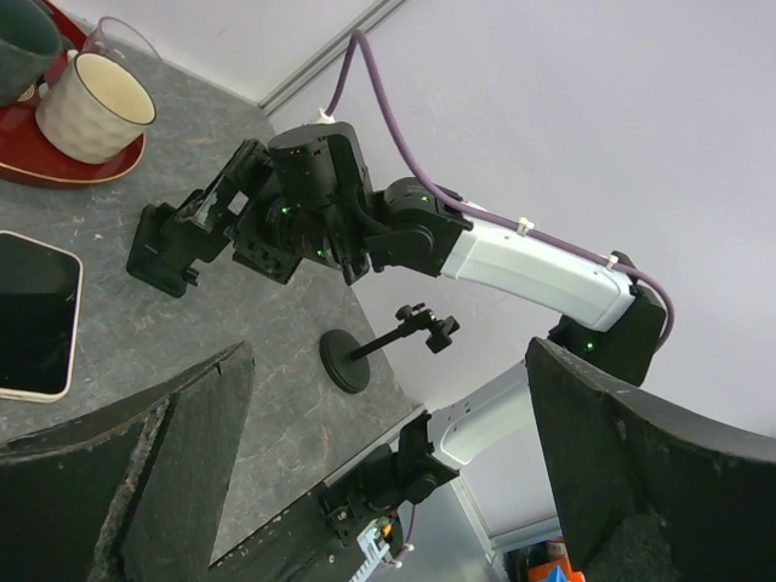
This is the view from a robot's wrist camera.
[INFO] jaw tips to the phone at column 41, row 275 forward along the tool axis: 8 inches
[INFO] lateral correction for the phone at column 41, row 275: left
